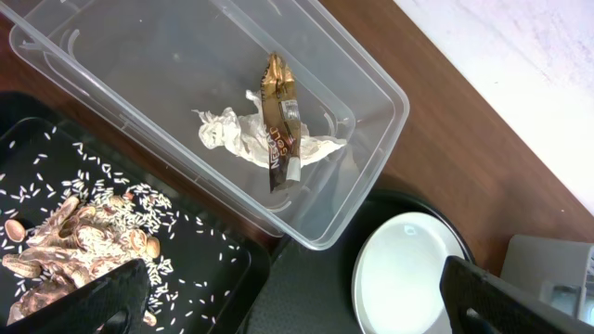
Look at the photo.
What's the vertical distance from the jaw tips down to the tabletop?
The drop is 9.3 inches.

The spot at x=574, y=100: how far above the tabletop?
It's 4.1 inches up.

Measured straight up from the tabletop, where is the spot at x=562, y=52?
It's 5.0 inches up.

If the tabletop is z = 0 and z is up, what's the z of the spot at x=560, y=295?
Its height is 3.1 inches.

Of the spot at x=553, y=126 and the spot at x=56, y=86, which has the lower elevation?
The spot at x=56, y=86 is lower.

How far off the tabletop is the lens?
The camera is at 12.9 inches.

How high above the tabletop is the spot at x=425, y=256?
Its height is 0.0 inches.

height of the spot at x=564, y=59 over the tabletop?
It's 5.0 inches up.

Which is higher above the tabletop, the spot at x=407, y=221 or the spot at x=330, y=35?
It's the spot at x=330, y=35.

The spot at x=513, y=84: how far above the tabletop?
Its height is 2.1 inches.

